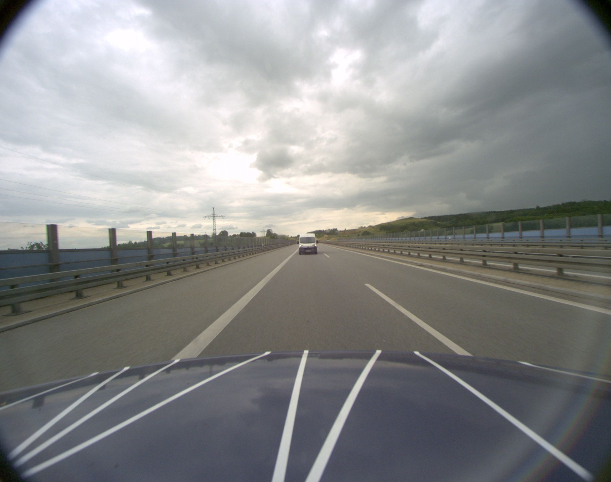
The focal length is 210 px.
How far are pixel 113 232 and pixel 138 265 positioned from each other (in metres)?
1.96

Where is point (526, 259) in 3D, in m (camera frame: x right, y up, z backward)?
(7.12, -0.50, -6.96)

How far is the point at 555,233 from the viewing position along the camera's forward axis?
19.3m

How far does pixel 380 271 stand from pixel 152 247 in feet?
37.4

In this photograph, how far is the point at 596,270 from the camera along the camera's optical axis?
17.4ft

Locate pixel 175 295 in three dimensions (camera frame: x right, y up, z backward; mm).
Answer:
(-4281, -1716, -7000)

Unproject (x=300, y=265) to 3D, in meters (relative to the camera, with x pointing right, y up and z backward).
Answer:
(-0.41, -1.49, -14.30)

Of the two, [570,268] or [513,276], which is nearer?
[570,268]

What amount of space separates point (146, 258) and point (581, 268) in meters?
15.5

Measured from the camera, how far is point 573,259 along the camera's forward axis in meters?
5.91

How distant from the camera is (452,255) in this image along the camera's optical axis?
10608mm

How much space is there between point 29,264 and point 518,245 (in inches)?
1348

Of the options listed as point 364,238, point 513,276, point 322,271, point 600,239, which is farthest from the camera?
point 364,238

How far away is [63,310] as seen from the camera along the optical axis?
5.51 metres

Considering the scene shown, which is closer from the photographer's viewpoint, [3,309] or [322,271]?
[3,309]

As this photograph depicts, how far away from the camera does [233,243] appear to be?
22.5m

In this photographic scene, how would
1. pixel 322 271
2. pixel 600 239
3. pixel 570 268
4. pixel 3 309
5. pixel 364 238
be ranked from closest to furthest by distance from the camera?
pixel 3 309
pixel 570 268
pixel 322 271
pixel 600 239
pixel 364 238

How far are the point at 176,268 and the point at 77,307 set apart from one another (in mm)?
4650

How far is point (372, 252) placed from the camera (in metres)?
22.3

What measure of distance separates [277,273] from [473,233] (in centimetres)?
3004

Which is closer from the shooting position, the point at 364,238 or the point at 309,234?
the point at 309,234

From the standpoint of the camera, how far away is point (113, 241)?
28.0ft

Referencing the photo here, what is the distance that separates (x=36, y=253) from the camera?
6170 millimetres
